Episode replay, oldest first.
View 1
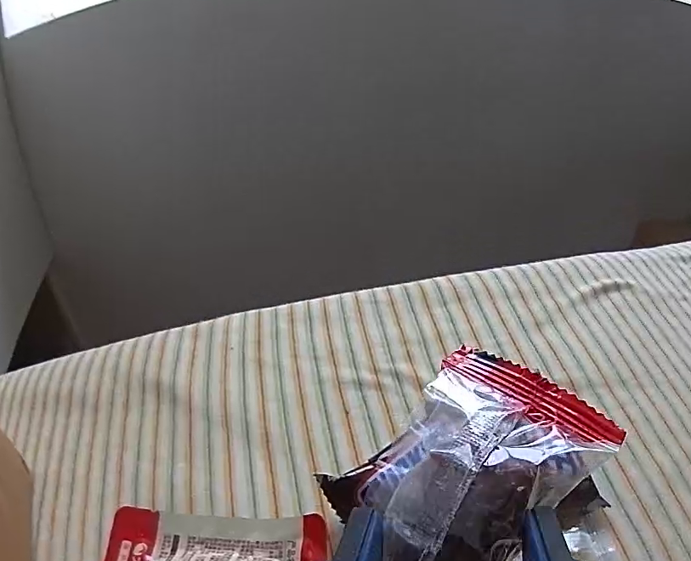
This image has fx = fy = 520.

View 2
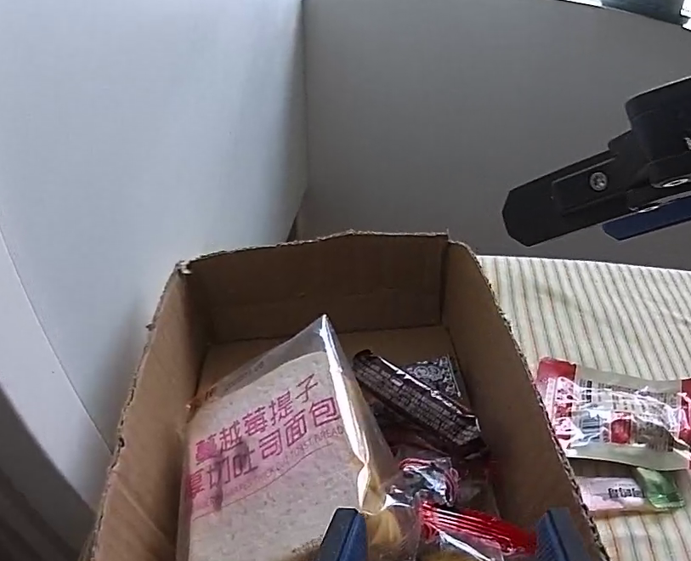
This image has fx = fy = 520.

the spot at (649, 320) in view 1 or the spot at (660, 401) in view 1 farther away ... The spot at (649, 320) in view 1.
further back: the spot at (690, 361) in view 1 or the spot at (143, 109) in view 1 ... The spot at (143, 109) in view 1.
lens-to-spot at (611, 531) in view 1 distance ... 168mm.
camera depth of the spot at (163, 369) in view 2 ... 243mm.
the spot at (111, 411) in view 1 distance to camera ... 245mm.
